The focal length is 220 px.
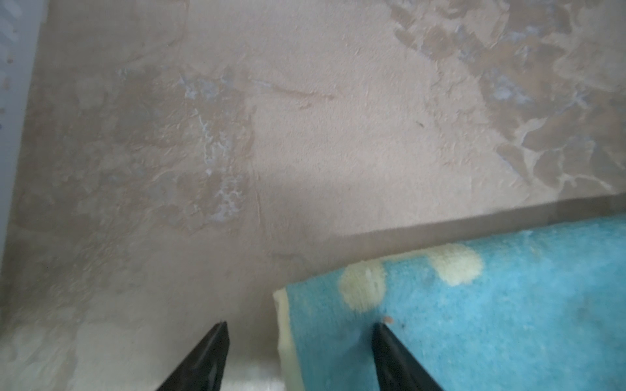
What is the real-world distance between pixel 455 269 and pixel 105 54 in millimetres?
201

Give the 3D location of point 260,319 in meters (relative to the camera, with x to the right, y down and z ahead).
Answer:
(-0.019, 0.059, 0.105)

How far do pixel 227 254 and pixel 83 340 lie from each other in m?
0.076

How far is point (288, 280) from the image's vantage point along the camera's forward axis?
10.7 centimetres

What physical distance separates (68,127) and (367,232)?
0.532ft

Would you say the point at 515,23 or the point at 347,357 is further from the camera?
the point at 515,23

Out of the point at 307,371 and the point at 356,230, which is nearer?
the point at 307,371

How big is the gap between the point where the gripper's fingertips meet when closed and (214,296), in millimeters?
43

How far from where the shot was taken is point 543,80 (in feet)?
0.394

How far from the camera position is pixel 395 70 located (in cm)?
12.0

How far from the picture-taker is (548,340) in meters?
0.098

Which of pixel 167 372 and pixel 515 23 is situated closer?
pixel 167 372

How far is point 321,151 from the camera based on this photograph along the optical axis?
0.375 feet

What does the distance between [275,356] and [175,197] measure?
87 mm

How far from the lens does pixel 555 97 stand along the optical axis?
0.119 meters

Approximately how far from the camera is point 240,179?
0.112 metres

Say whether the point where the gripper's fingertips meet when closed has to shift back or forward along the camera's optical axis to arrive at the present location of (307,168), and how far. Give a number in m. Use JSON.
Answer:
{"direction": "forward", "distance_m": 0.019}

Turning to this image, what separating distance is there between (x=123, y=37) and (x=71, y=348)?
0.149m

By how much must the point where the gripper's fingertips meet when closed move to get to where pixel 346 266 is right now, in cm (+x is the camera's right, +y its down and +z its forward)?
(2.3, -1.5, 1.4)

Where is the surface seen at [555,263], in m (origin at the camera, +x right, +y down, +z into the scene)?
(0.111, 0.031, 0.095)

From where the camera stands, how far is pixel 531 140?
0.116 m

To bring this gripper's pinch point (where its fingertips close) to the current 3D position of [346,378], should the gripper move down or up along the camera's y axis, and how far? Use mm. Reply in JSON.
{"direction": "down", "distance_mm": 20}

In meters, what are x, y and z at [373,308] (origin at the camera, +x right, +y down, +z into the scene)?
(0.029, 0.045, 0.088)

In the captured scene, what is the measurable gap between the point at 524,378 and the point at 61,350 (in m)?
0.211

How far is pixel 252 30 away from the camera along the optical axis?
0.397 feet
